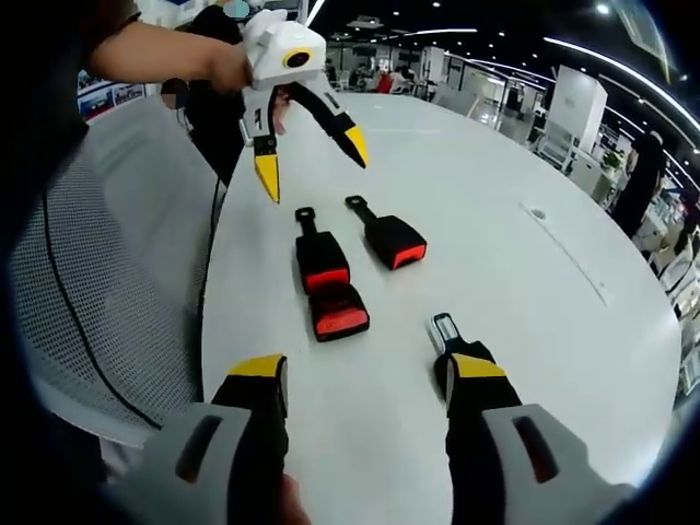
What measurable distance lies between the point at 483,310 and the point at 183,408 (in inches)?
13.21

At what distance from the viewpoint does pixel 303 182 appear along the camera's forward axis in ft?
1.364

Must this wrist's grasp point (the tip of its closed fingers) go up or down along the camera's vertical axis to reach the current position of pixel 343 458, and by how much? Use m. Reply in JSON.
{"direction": "down", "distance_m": 0.096}

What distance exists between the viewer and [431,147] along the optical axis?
57.8cm

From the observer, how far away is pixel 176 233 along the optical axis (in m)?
0.248

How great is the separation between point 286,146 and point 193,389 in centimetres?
59.9

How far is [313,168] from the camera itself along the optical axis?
1.495ft

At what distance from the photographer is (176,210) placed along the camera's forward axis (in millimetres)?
255

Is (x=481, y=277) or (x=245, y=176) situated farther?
(x=245, y=176)

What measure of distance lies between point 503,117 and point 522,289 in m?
4.925

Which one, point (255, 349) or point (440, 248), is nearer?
point (255, 349)

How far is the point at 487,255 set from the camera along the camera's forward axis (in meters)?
0.312

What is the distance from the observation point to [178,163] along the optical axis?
0.869ft

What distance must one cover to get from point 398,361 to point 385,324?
42 millimetres

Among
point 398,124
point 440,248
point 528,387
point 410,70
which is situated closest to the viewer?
point 528,387

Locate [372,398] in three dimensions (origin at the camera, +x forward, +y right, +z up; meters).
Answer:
(0.175, 0.013, -0.118)

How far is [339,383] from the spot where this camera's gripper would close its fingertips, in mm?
76

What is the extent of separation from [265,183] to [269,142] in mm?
44

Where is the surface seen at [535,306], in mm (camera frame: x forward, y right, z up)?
(247, 245, -62)

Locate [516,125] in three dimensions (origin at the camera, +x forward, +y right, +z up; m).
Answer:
(3.030, 2.993, 2.564)

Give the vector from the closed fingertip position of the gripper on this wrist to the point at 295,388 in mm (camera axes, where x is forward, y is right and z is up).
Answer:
(51, -58, -49)

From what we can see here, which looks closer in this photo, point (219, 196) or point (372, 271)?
point (372, 271)

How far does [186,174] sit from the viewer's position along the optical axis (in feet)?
0.938

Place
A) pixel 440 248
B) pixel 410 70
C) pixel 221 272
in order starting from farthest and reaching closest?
1. pixel 410 70
2. pixel 440 248
3. pixel 221 272

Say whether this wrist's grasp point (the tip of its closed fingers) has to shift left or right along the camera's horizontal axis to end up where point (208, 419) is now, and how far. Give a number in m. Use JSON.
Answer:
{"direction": "left", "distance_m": 0.053}

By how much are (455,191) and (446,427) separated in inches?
16.42

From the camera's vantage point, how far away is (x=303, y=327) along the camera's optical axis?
0.220 meters
